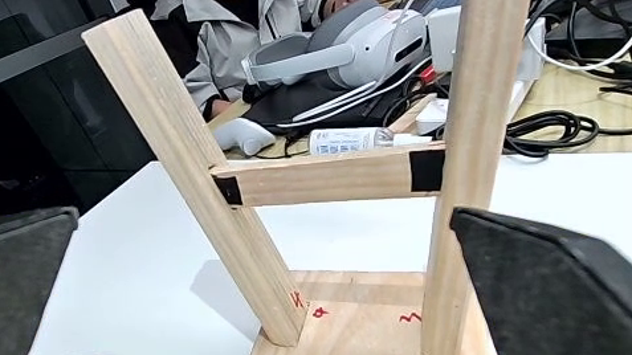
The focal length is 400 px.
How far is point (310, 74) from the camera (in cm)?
60.6
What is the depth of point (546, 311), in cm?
6.4
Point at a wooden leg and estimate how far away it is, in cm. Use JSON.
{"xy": [125, 47], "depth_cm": 20.8}
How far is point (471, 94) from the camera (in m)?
0.150
